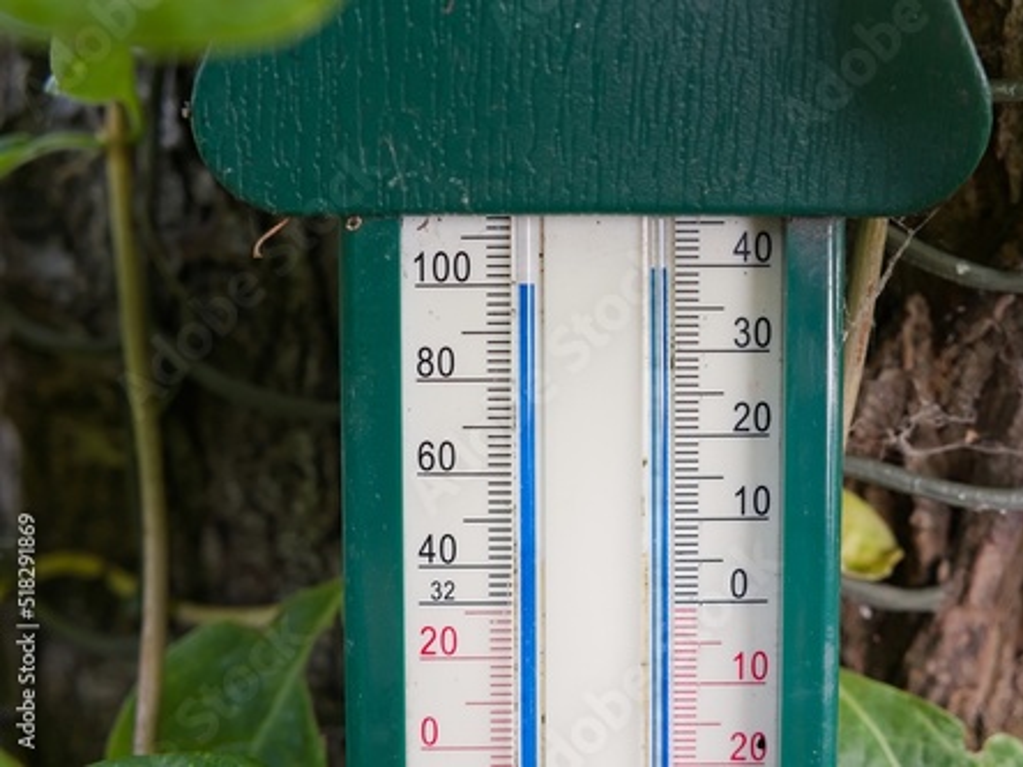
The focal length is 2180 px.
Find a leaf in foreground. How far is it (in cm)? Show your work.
Pixel: (243, 689)
Edges: (107, 756), (339, 604)
Span in the image = sqrt((339 - 107)^2 + (756 - 604)^2) = 277 px
True span: about 4.2 cm
Distance from the camera = focal length * true span / span in the image = 2180 * 4.2 / 277 = 33.1 cm
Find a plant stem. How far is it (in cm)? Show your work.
Pixel: (141, 431)
Edges: (118, 104), (150, 749)
Span in the image = sqrt((150 - 118)^2 + (749 - 104)^2) = 646 px
True span: about 10.3 cm
Distance from the camera = focal length * true span / span in the image = 2180 * 10.3 / 646 = 34.8 cm
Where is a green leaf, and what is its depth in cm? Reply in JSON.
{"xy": [913, 733], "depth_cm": 31.3}
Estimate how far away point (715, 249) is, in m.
0.280
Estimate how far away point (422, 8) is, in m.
0.260
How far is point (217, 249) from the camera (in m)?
0.360
